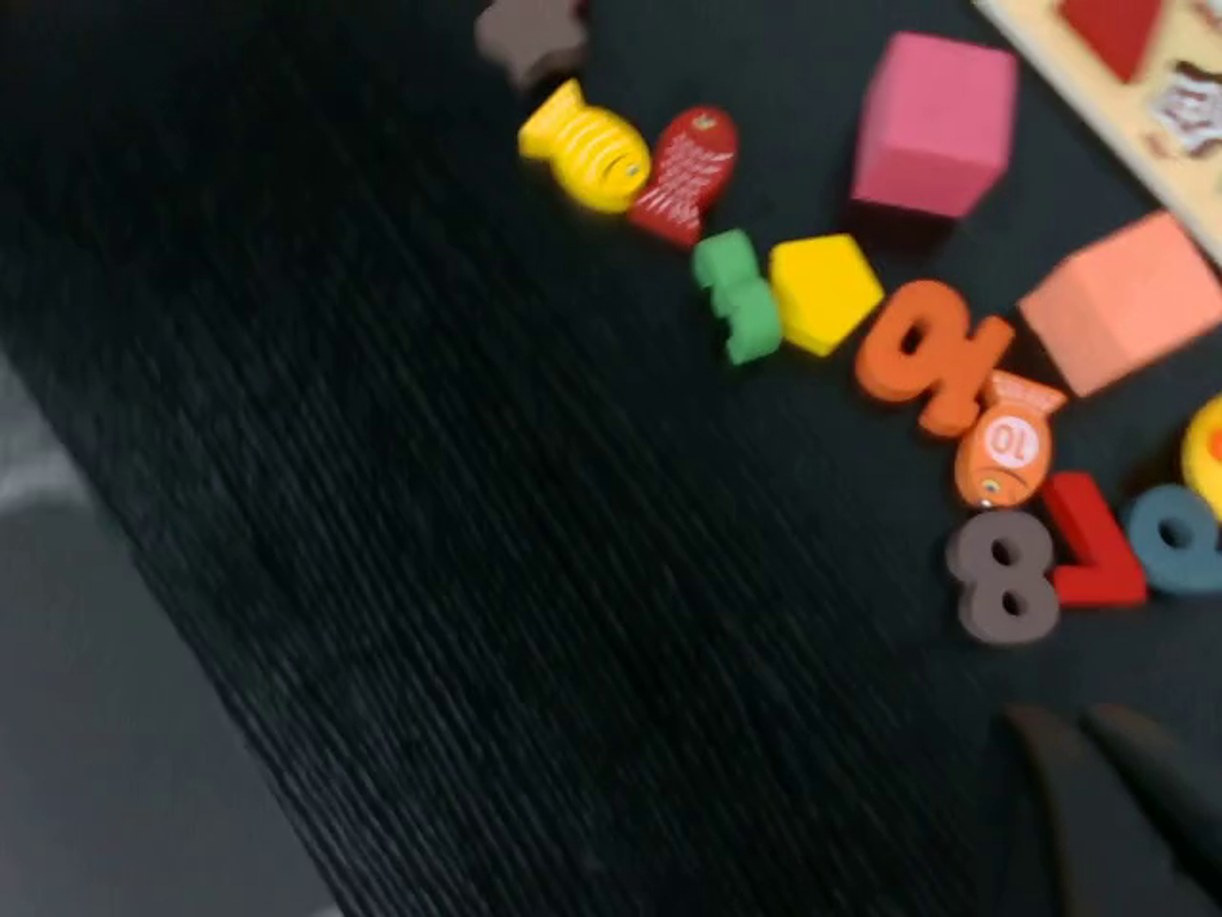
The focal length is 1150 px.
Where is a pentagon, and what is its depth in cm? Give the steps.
Position in the image: (825, 291)
Endpoints: (814, 237), (840, 342)
Apparent size = √((840 - 814)² + (342 - 237)²) = 108 px
Actual size ≈ 3.4 cm
Distance from the camera = focal length · actual size / apparent size = 1150 · 3.4 / 108 = 36.2 cm
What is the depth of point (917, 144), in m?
0.33
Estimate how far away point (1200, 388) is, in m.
0.35
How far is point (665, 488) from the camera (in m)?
0.34
